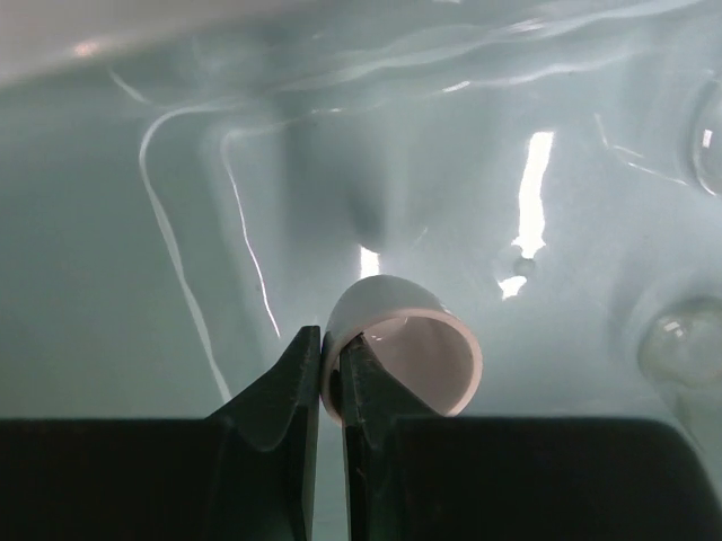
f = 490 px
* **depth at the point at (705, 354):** 0.22 metres.
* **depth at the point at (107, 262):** 0.21 metres.
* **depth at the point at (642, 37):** 0.17 metres.
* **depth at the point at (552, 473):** 0.03 metres.
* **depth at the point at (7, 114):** 0.18 metres.
